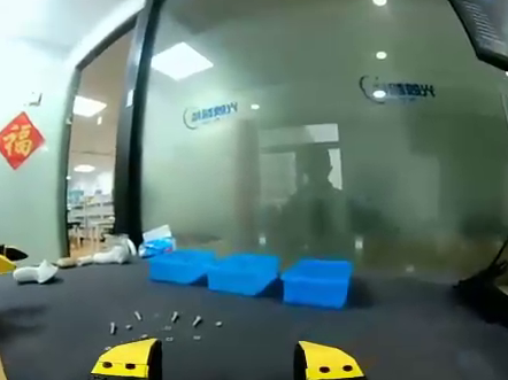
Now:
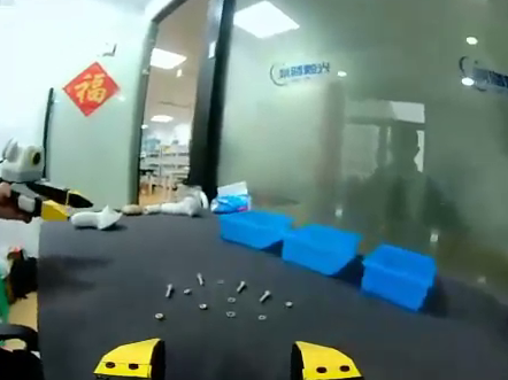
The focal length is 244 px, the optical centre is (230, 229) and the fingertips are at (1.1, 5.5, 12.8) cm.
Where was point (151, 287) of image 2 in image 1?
[96, 327]
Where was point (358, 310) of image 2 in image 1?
[282, 319]
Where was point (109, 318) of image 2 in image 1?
[64, 358]
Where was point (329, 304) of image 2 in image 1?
[254, 318]
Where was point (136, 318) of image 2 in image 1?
[88, 354]
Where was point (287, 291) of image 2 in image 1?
[216, 314]
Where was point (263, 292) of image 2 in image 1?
[195, 318]
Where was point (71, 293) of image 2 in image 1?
[26, 339]
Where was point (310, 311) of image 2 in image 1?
[239, 326]
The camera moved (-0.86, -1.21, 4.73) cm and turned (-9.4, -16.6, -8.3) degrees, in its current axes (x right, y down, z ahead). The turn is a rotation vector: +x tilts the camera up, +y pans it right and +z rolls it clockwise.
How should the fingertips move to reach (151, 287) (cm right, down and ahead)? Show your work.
In image 1: (96, 327)
Lens distortion: too large to triangulate
Depth ≈ 31.6 cm
Right of the camera ≈ -10.9 cm
Down from the camera ≈ 8.0 cm
Offset = (right, down, depth) − fingertips = (-10.9, 8.0, 31.6) − (1.1, 5.5, 12.8) = (-12.0, 2.5, 18.8) cm
If I closed now, would that point be between the fingertips? no
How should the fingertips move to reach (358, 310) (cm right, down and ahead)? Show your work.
In image 1: (282, 319)
Lens distortion: too large to triangulate
Depth ≈ 28.9 cm
Right of the camera ≈ 17.5 cm
Down from the camera ≈ 11.2 cm
Offset = (right, down, depth) − fingertips = (17.5, 11.2, 28.9) − (1.1, 5.5, 12.8) = (16.4, 5.7, 16.1) cm
If I closed now, would that point be between the fingertips? no
